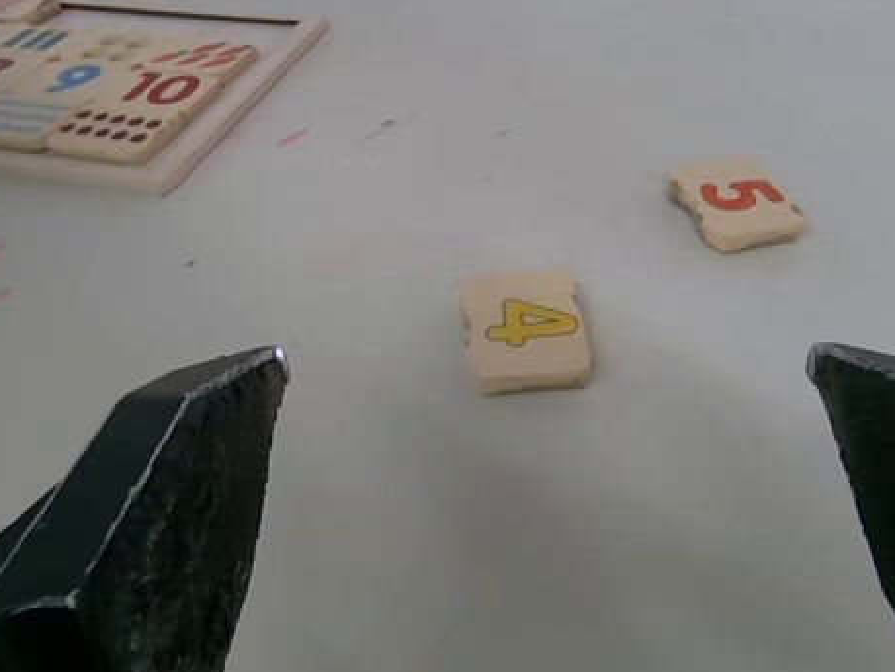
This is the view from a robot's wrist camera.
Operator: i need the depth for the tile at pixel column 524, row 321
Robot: ~17.4 centimeters
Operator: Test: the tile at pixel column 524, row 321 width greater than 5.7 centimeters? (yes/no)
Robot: no
